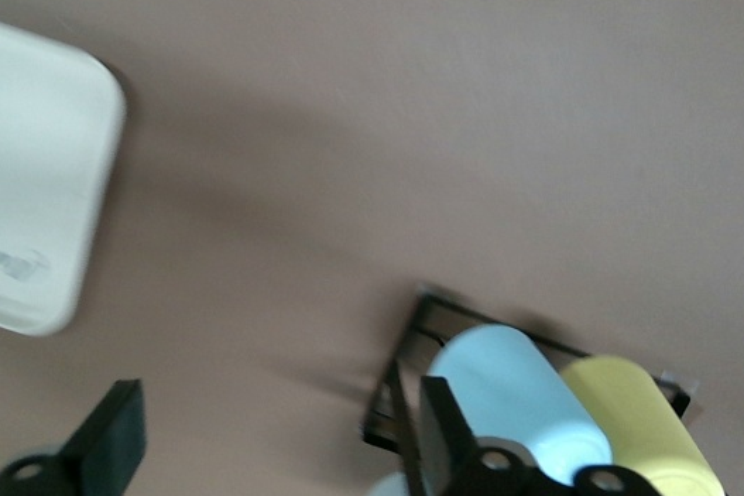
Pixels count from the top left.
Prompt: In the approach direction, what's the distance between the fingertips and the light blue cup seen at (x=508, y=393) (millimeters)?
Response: 128 millimeters

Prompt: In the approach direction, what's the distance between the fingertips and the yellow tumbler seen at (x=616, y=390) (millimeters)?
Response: 139 millimeters

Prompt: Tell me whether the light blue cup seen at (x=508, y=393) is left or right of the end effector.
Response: Right

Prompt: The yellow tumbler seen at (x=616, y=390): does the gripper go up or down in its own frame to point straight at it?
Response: Down

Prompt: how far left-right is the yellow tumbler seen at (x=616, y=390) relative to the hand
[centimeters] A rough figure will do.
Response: 18 centimeters right

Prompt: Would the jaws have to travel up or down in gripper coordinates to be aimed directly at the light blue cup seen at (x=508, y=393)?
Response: Down

